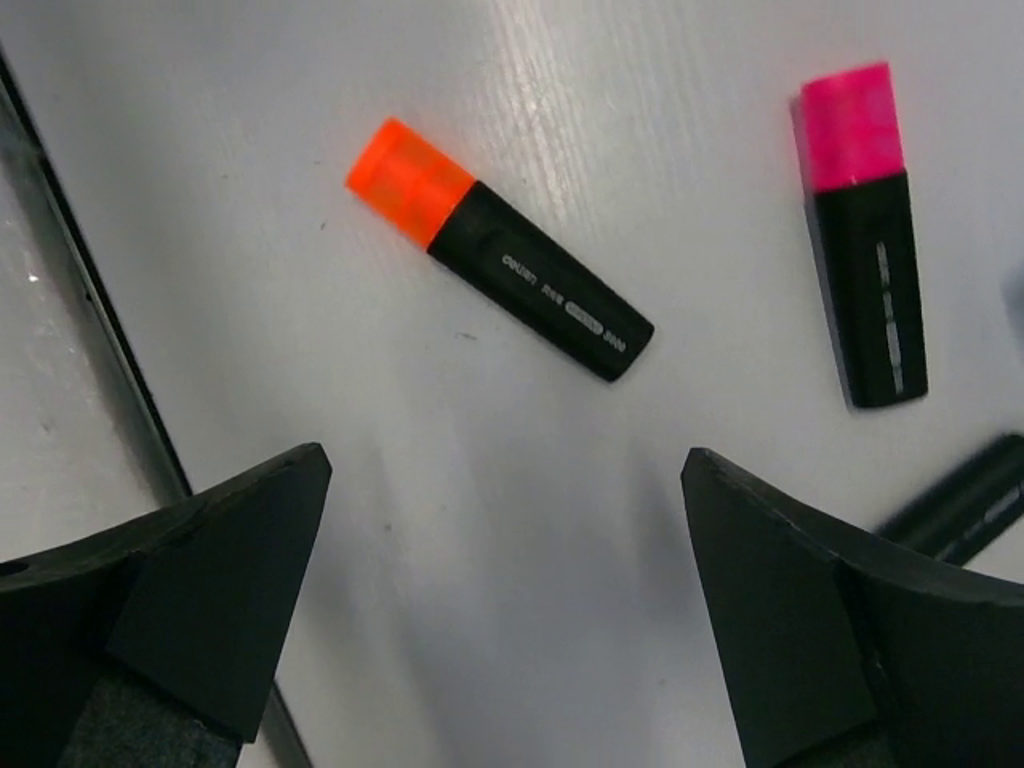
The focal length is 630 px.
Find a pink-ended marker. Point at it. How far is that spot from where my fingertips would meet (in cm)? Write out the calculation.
Where the fingertips would meet: at (501, 460), depth ≈ 14.9 cm
Pink-ended marker: at (852, 127), depth ≈ 18.2 cm
Forward = object depth - fingertip depth = 18.2 - 14.9 = 3.3 cm
Right of the fingertips ≈ 10.1 cm
Down from the fingertips ≈ -9.3 cm
Total distance = √(forward² + right² + down²) = √(3.3² + 10.1² + (-9.3)²) = 14.1 cm
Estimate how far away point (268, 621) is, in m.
0.12
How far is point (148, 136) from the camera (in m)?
0.20
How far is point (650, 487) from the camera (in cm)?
21.8
